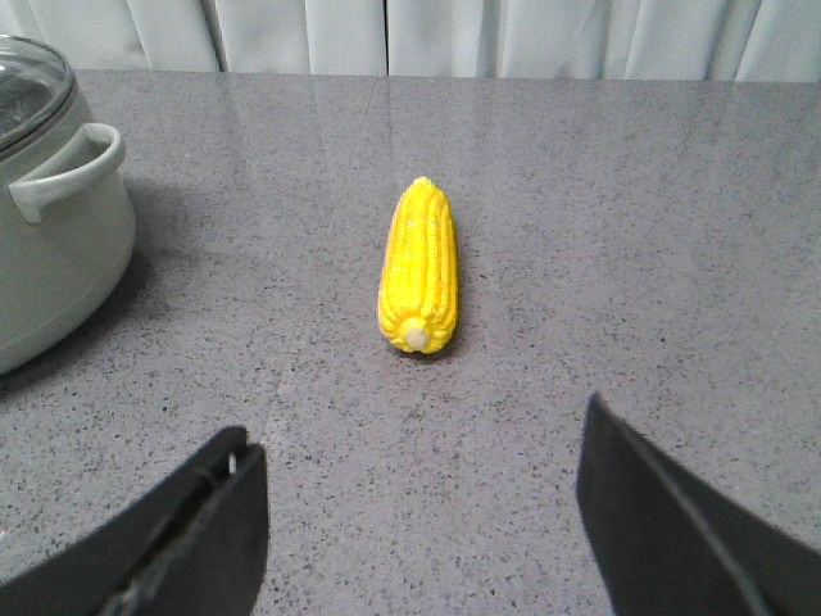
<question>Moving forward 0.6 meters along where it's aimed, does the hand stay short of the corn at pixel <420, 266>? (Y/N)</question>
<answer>N</answer>
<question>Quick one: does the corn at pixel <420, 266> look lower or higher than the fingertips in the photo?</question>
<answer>higher</answer>
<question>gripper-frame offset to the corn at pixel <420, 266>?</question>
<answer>right 0.003 meters, down 0.051 meters, forward 0.274 meters</answer>
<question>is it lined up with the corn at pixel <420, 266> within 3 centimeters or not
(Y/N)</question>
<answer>N</answer>
